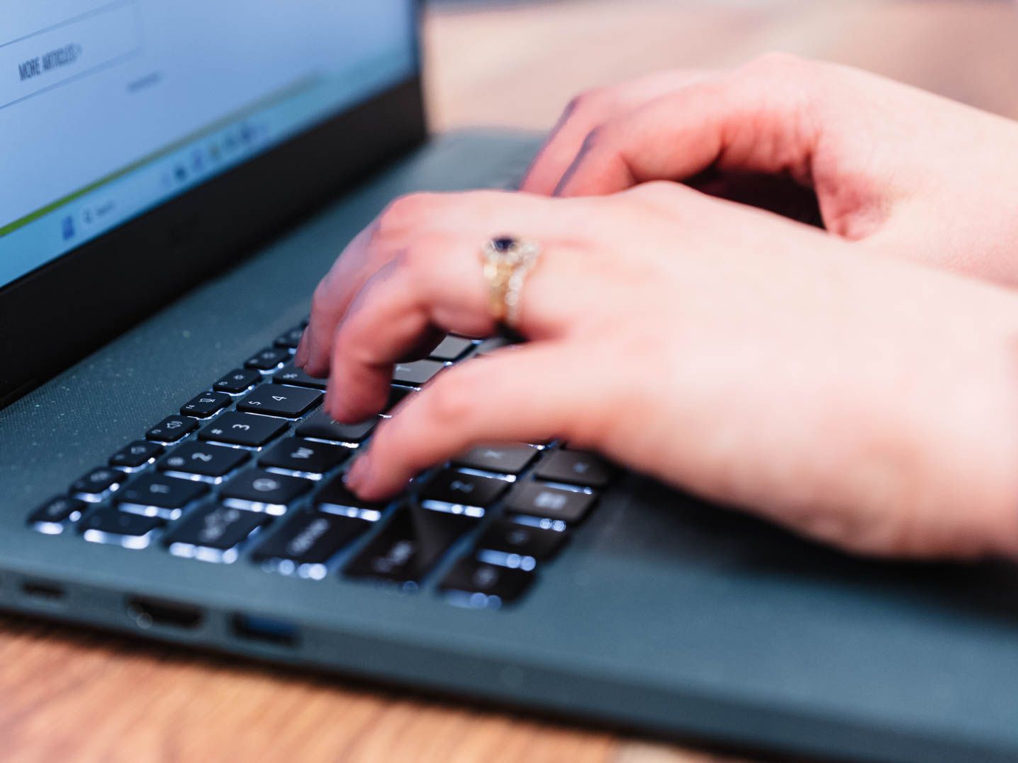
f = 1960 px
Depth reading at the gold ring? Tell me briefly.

Estimated at 44.8 centimetres.

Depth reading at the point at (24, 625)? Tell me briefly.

Estimated at 44.6 centimetres.

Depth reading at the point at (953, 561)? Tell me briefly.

Estimated at 41.6 centimetres.

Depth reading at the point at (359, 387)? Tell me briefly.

Estimated at 47.3 centimetres.

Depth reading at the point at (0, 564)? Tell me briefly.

Estimated at 43.2 centimetres.

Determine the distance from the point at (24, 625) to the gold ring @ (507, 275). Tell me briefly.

roughly 13.6 centimetres

